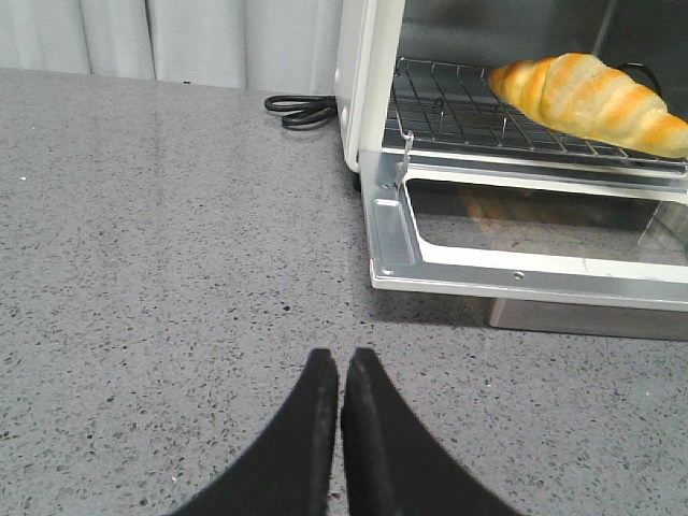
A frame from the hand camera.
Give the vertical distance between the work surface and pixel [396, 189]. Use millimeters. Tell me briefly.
Pixel [396, 189] is 40 millimetres above the work surface.
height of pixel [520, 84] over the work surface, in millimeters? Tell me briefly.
Pixel [520, 84] is 101 millimetres above the work surface.
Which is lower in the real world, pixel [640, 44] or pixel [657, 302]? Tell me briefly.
The one that's lower is pixel [657, 302].
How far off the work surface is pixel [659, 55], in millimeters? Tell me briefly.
Measured up from the work surface, pixel [659, 55] is at 115 millimetres.
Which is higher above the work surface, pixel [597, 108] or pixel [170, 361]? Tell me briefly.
The one that's higher is pixel [597, 108].
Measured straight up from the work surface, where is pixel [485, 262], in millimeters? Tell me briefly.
Measured up from the work surface, pixel [485, 262] is at 36 millimetres.
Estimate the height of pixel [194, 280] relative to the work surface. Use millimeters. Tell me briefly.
Measured up from the work surface, pixel [194, 280] is at 0 millimetres.
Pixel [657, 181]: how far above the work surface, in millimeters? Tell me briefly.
Pixel [657, 181] is 42 millimetres above the work surface.
